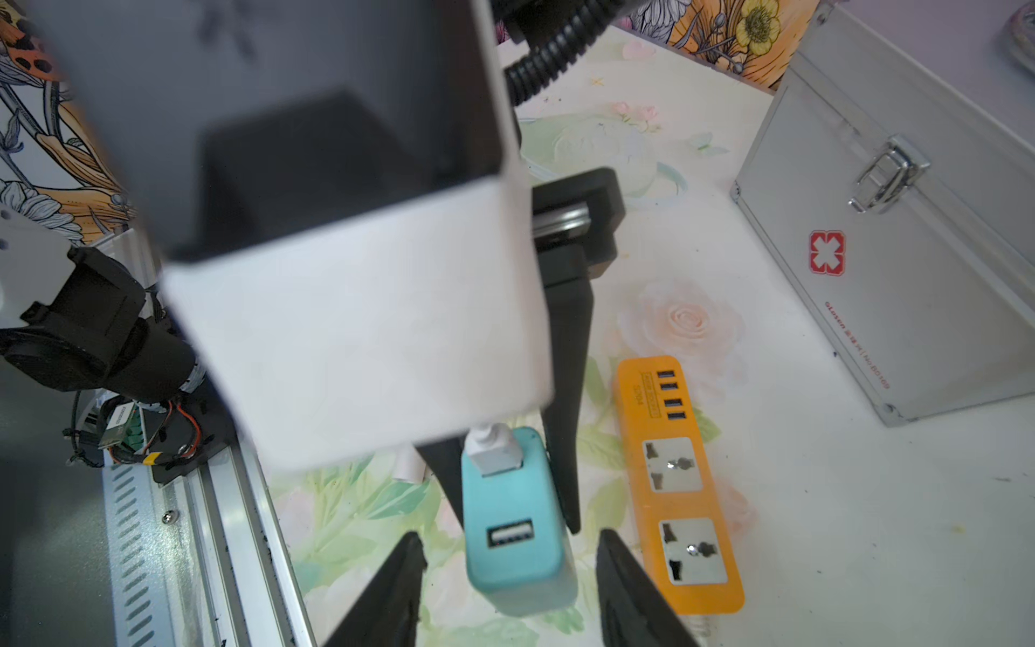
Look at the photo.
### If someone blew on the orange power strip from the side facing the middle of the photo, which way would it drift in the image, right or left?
right

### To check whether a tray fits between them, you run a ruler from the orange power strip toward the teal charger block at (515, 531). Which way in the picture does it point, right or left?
left

